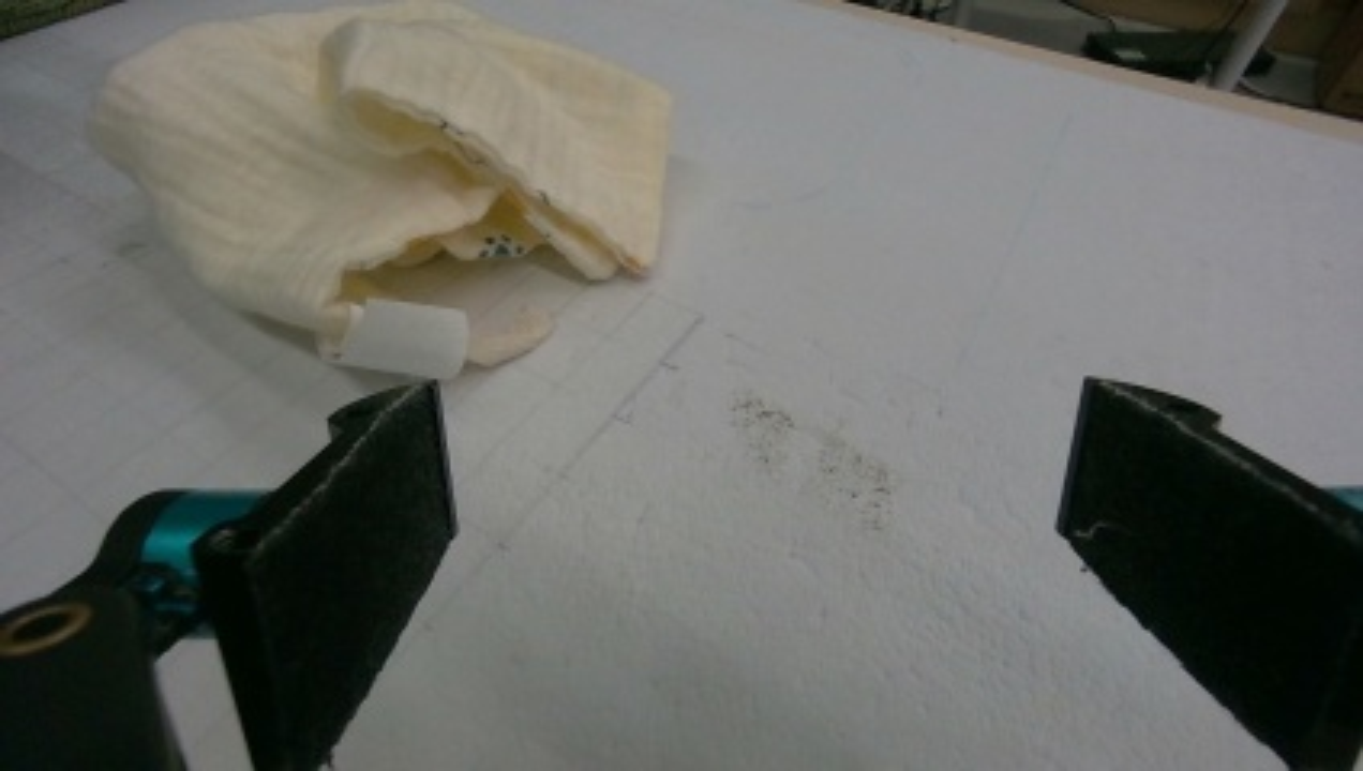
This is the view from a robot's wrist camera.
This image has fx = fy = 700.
how long is the white tag at (x=403, y=338) actually, not in the image
[A] 1.8 cm [B] 3.1 cm
B
How far away does the white tag at (x=403, y=338) sit from the point where this was shot?
[A] 36.4 cm [B] 18.3 cm [C] 9.2 cm [D] 4.6 cm
B
Give the depth of the cloth relative to the camera.
[A] 9.3 cm [B] 20.1 cm
B
